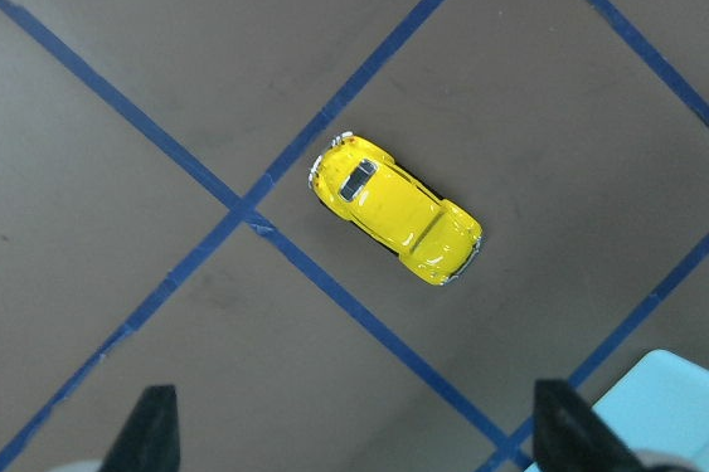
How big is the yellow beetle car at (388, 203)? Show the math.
Physical size ≈ 11.0 cm
Edge pixels: (323, 154), (468, 263)
Size in the image = √((468 − 323)² + (263 − 154)²) = 181 px
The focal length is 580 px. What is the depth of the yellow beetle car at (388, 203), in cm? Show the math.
Distance = focal length × physical size / size in the image = 580 × 11.0 / 181 = 35.2 cm
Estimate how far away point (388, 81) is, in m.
0.35
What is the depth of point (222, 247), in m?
0.36
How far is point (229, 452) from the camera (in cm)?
38.0
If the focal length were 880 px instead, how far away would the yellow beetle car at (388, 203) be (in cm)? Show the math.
Distance = focal length × physical size / size in the image = 880 × 11.0 / 181 = 53.5 cm
